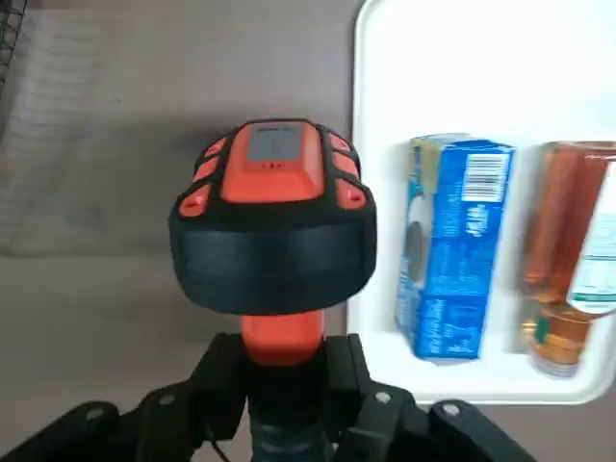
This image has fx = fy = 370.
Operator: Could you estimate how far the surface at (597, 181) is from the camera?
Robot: 25.7 centimetres
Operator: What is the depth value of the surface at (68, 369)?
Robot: 39.4 centimetres
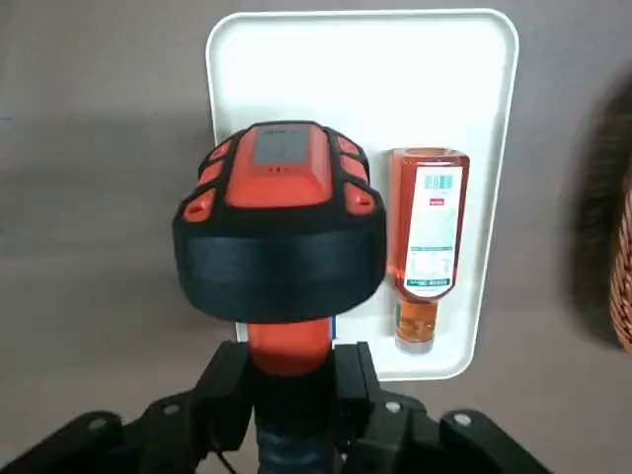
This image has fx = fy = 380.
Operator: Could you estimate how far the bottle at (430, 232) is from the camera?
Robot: 32.4 centimetres
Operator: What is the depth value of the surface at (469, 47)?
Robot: 32.8 centimetres
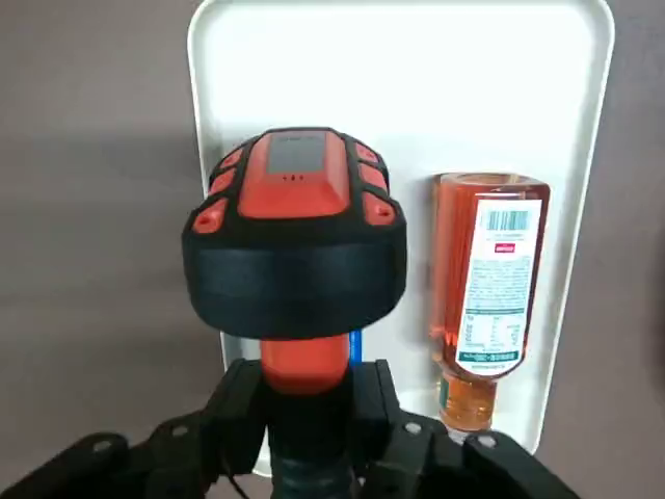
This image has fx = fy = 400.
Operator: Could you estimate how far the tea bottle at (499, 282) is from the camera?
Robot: 24.3 centimetres
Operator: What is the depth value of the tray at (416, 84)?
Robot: 26.4 centimetres
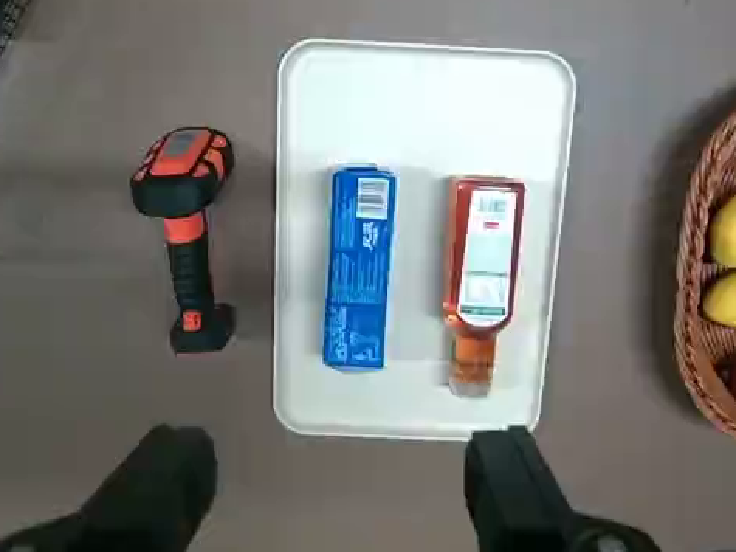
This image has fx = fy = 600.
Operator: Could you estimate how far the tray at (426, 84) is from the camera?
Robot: 53.0 centimetres
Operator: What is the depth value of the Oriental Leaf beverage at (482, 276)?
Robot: 50.9 centimetres
